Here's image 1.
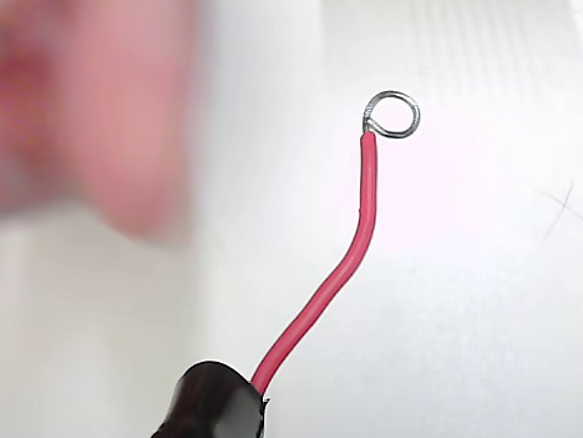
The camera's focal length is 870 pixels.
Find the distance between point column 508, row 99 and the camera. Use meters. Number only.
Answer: 0.269
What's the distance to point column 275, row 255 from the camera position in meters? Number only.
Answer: 0.250
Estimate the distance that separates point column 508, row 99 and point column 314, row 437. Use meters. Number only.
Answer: 0.124
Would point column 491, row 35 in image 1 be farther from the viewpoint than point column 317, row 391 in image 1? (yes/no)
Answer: Yes
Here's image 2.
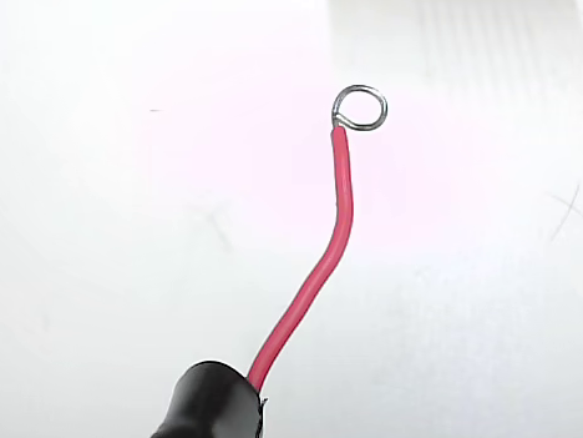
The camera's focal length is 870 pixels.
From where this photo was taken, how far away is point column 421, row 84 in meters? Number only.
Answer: 0.273
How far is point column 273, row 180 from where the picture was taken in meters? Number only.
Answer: 0.261
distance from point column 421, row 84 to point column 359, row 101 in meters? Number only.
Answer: 0.021
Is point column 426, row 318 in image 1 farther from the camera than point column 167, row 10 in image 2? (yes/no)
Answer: No
